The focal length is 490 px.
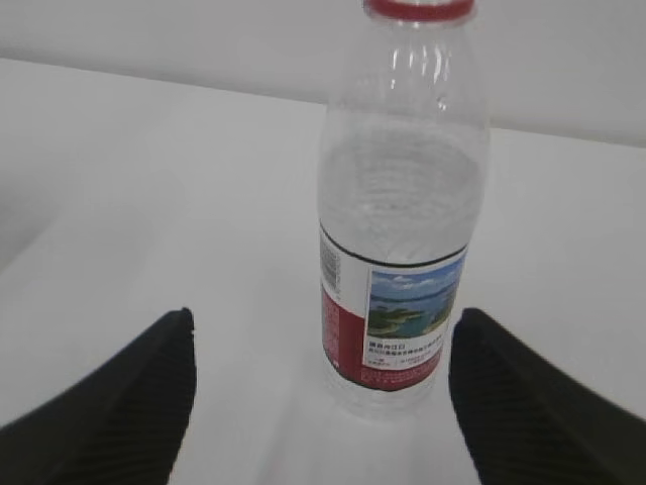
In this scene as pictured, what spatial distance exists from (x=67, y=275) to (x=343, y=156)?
0.26 m

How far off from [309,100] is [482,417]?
48.0 cm

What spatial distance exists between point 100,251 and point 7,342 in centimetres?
8.3

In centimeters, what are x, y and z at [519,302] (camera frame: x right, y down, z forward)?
(12.6, 5.1, 32.4)

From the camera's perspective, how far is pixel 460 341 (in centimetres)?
11.0

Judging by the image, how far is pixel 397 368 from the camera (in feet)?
0.75

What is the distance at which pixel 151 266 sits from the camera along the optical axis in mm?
351

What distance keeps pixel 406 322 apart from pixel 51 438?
6.10 inches

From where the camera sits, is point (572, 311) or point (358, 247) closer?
point (358, 247)

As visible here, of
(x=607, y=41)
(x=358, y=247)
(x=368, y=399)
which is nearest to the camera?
(x=358, y=247)

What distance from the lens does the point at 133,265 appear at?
352 millimetres

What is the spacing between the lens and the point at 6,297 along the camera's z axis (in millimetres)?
332

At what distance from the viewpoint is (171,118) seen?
498mm

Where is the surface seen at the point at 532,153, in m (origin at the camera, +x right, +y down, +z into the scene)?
(0.186, -0.064, 0.448)

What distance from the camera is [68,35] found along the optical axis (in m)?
0.58

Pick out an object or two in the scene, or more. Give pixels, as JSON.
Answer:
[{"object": "Nongfu Spring water bottle", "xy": [400, 221]}]

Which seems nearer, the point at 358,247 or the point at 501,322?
the point at 358,247

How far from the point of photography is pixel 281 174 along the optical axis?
43.0 cm
